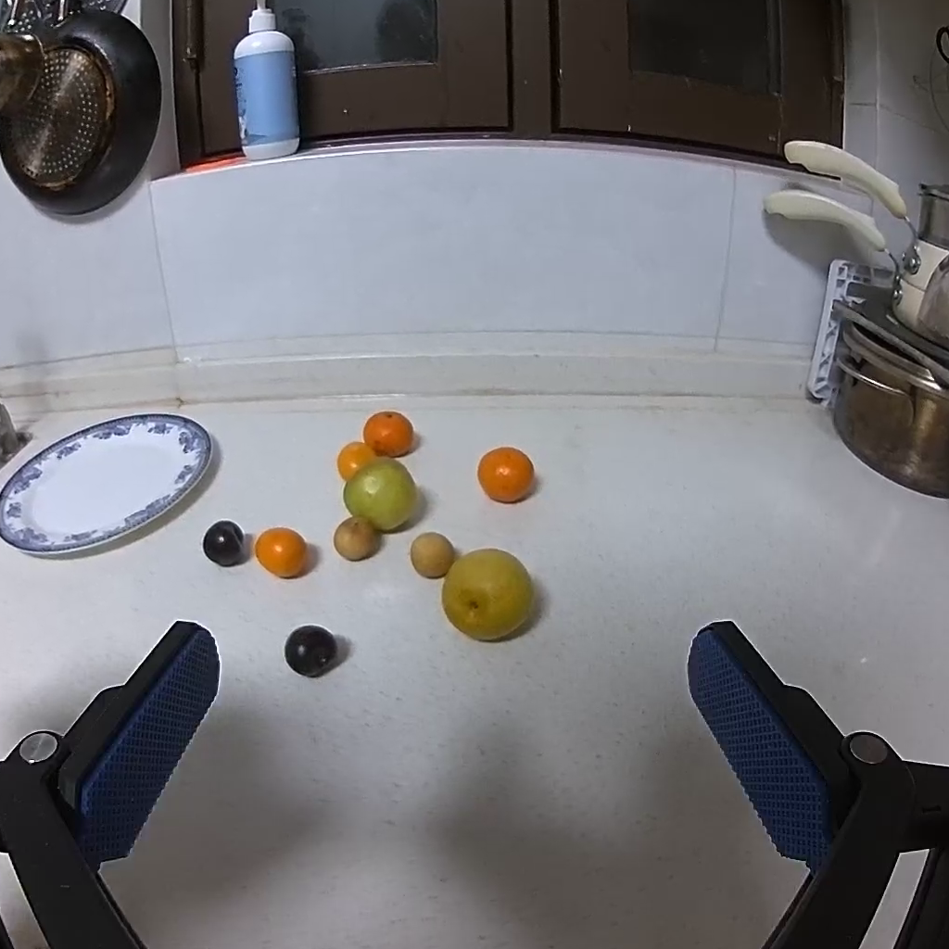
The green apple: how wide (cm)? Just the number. 4.7
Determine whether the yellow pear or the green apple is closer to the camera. yellow pear
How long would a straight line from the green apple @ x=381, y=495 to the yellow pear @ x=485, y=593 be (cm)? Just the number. 11.3
